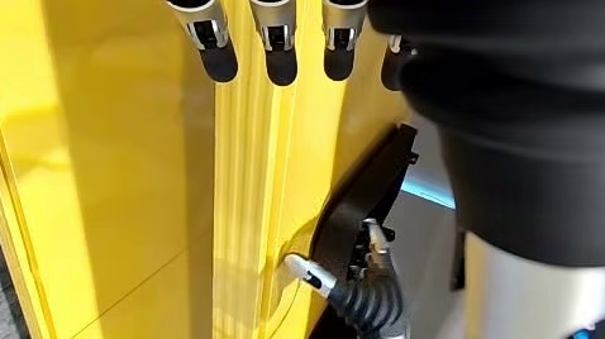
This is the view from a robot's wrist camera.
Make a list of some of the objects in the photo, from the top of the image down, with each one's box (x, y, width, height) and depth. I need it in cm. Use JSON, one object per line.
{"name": "black plastic part", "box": [199, 40, 39, 43], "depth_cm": 15.4}
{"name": "black plastic part", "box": [324, 48, 30, 33], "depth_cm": 16.6}
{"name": "black plastic part", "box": [266, 48, 31, 38], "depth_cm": 16.2}

